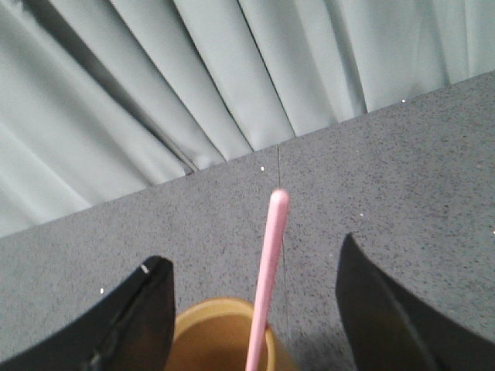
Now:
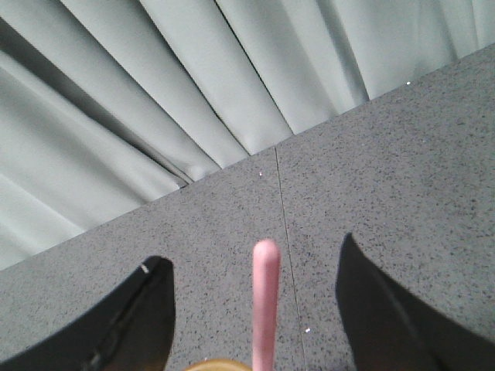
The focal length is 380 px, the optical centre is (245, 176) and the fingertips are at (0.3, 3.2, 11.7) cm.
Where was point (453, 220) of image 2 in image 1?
[427, 221]
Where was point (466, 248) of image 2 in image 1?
[435, 244]
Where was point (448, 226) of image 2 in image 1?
[423, 225]
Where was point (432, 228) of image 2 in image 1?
[409, 226]
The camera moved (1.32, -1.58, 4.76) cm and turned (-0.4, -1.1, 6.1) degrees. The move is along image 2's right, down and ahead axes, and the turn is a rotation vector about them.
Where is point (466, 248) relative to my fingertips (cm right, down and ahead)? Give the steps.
Match in image 1: (435, 244)
Lens distortion: small
Without the rotation = (435, 244) rotated by (0.4, 1.1, -6.1) degrees = (450, 221)
Disparity in y = 221 - 248 = -27 px
Pixels from centre = 221 - 176 = 45 px
Depth = (focal length × move down - pixels from centre × move ahead) / disparity = (380 × (-1.58) - 45 × 4.76) / (-27) = (-600.4 - 214.2) / (-27) = -814.6 / (-27) = 30.2 cm
Right of the camera = (x - centre x) × depth / focal length = (466 - 245) × 30.2 / 380 = 17.6 cm
Down from the camera = (y - centre y) × depth / focal length = (248 - 176) × 30.2 / 380 = 5.7 cm
Offset = (right, down, depth) - fingertips = (17.6, 5.7, 30.2) - (0.3, 3.2, 11.7) = (17.3, 2.5, 18.5) cm
Between the fingers? no
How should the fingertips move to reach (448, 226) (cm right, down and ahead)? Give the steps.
Match in image 1: (423, 225)
Lens distortion: small
Without the rotation = (423, 225) rotated by (0.4, 1.1, -6.1) degrees = (436, 203)
Disparity in y = 203 - 226 = -23 px
Pixels from centre = 203 - 176 = 27 px
Depth = (focal length × move down - pixels from centre × move ahead) / disparity = (380 × (-1.58) - 27 × 4.76) / (-23) = (-600.4 - 128.52) / (-23) = -728.92 / (-23) = 31.7 cm
Right of the camera ≈ 16.8 cm
Down from the camera ≈ 4.1 cm
Offset = (right, down, depth) - fingertips = (16.8, 4.1, 31.7) - (0.3, 3.2, 11.7) = (16.5, 0.9, 20.0) cm
Between the fingers? no
